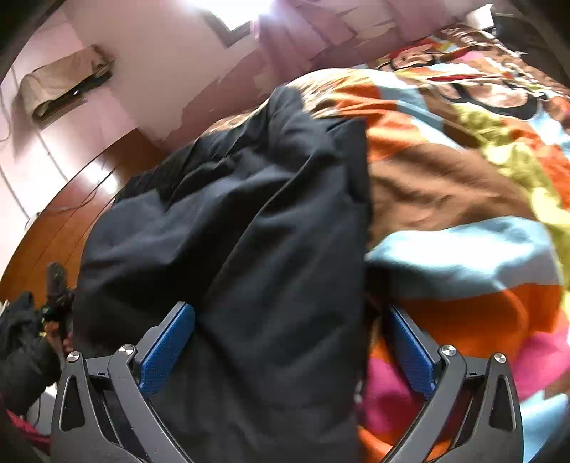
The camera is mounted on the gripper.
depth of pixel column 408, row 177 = 12.1 centimeters
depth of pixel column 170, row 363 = 7.9 centimeters
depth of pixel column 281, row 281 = 9.4 centimeters
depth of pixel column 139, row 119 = 118.4 centimeters
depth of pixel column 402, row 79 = 26.4 centimeters
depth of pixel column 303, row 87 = 41.2 centimeters
